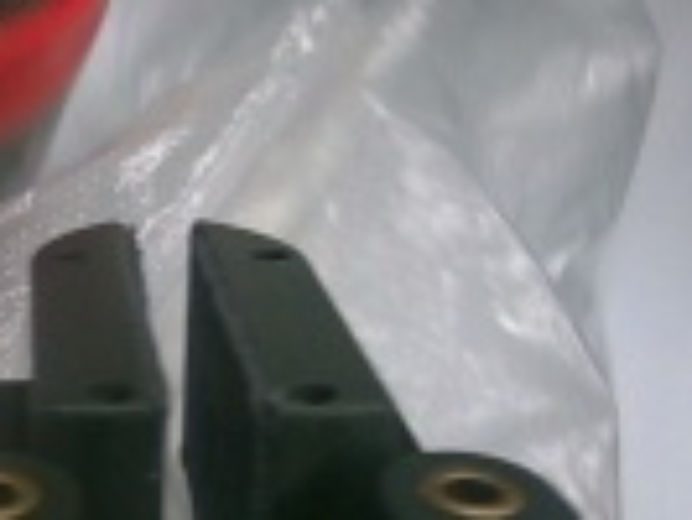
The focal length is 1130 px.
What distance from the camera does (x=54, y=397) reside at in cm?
8.1

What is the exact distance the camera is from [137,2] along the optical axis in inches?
9.10

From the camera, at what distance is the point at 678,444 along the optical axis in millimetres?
228

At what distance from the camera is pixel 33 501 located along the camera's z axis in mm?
72

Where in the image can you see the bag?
(434, 65)

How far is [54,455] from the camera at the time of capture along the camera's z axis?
8.0cm
